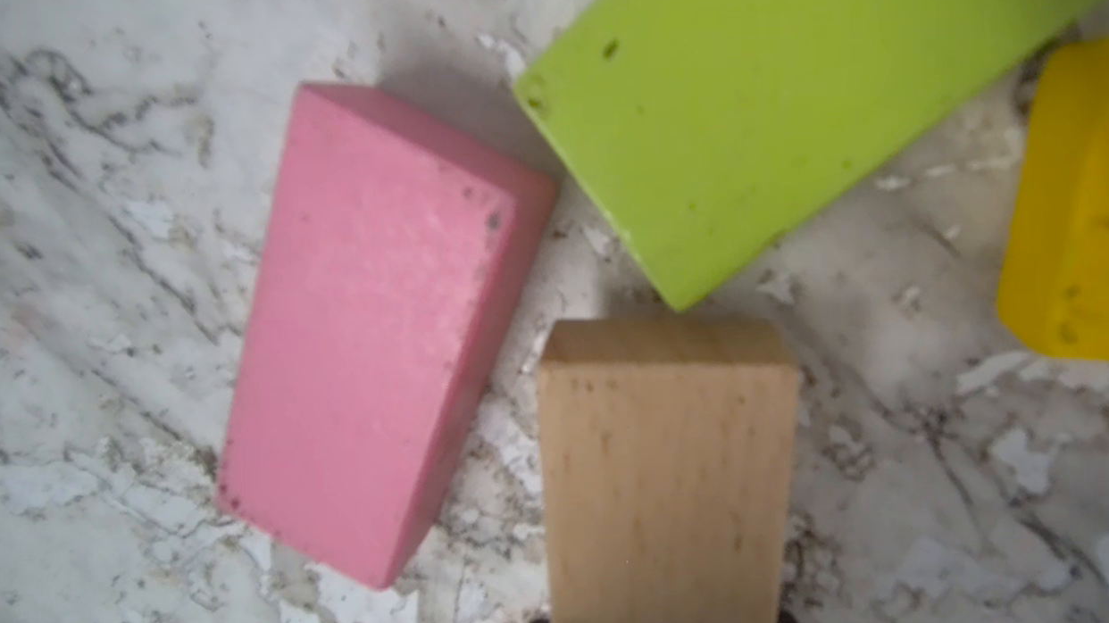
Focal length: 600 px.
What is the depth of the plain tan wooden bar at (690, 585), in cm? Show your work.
Real size: about 2.8 cm
Opposite edges: (550, 585), (779, 585)
Size in the image = 779 - 550 = 229 px
Depth = focal length * real size / size in the image = 600 * 2.8 / 229 = 7.3 cm
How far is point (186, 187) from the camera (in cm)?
9.1
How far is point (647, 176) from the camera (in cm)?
6.4
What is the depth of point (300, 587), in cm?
11.1
